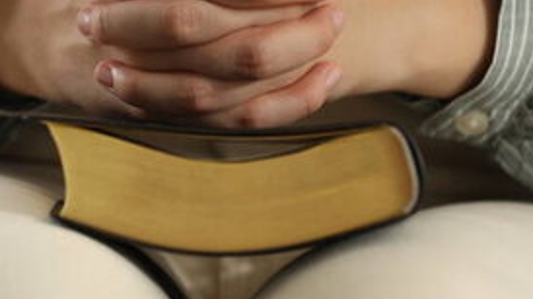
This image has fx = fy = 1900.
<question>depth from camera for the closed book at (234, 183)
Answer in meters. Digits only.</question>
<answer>0.673</answer>
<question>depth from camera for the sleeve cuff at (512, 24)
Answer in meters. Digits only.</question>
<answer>0.756</answer>
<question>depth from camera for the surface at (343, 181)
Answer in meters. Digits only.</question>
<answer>0.679</answer>
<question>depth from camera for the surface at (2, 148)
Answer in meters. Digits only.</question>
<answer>0.861</answer>
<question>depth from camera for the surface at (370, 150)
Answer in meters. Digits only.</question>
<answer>0.669</answer>
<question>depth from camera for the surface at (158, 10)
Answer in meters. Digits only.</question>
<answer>0.691</answer>
